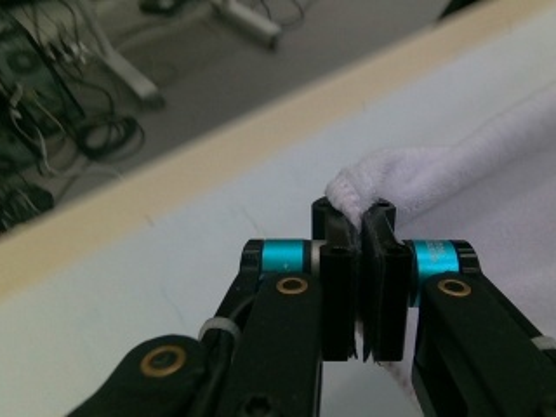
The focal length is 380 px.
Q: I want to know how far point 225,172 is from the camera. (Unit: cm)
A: 29.8
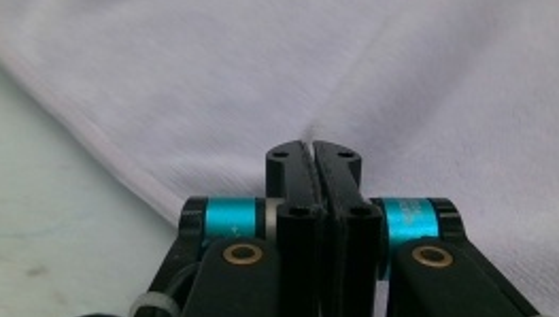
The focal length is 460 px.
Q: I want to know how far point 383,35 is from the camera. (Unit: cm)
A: 15.7
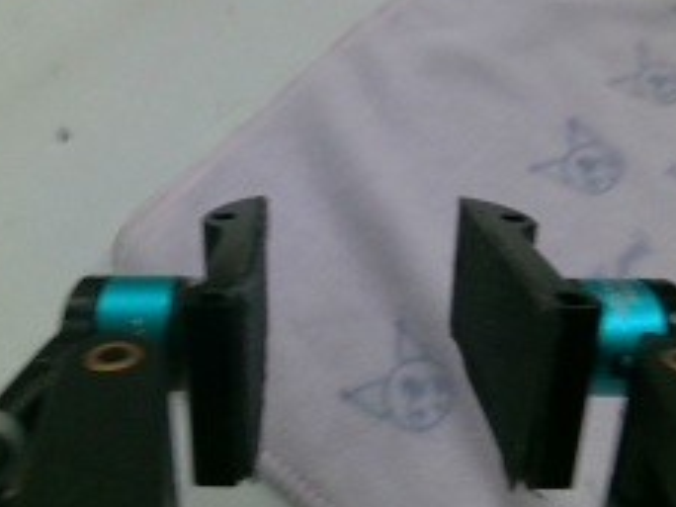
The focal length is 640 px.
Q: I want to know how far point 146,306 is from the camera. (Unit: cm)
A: 8.0
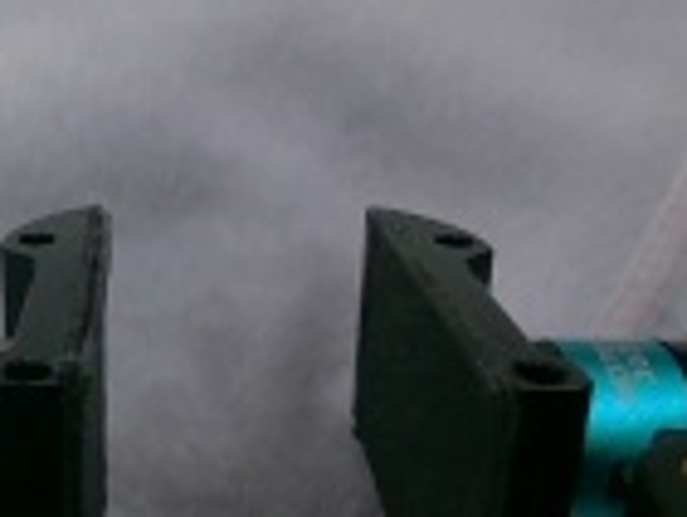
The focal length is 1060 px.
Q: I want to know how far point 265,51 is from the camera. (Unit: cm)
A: 13.3
